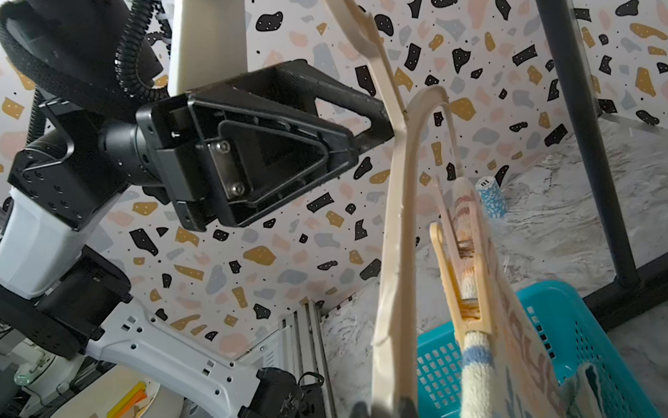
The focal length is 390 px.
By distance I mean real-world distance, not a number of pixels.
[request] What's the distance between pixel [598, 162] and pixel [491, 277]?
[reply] distance from pixel [598, 162] to pixel [491, 277] is roughly 0.226 m
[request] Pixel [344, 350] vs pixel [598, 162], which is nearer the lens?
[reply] Pixel [344, 350] and pixel [598, 162] differ in depth, and the closer of them is pixel [598, 162].
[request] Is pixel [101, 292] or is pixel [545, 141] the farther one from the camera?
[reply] For pixel [101, 292] versus pixel [545, 141], the deeper object is pixel [545, 141].
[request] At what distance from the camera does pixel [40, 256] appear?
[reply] Pixel [40, 256] appears at a camera distance of 0.386 m.
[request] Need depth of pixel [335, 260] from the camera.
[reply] The range from the camera to pixel [335, 260] is 0.857 m.
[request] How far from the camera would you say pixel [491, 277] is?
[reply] The camera sees pixel [491, 277] at a depth of 0.233 m.
